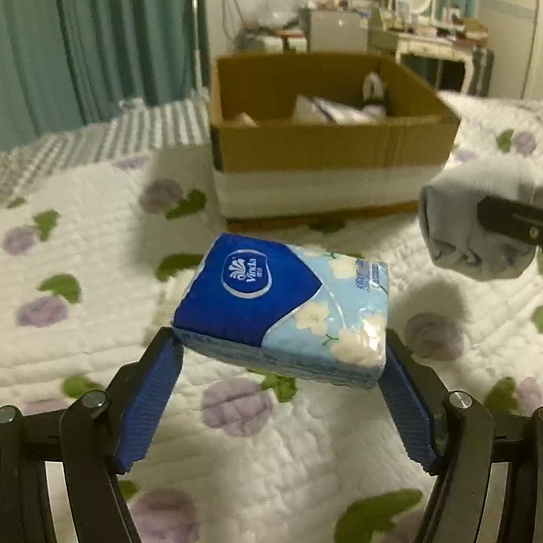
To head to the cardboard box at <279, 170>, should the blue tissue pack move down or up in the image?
up
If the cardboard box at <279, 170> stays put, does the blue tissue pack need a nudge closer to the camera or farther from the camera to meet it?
farther
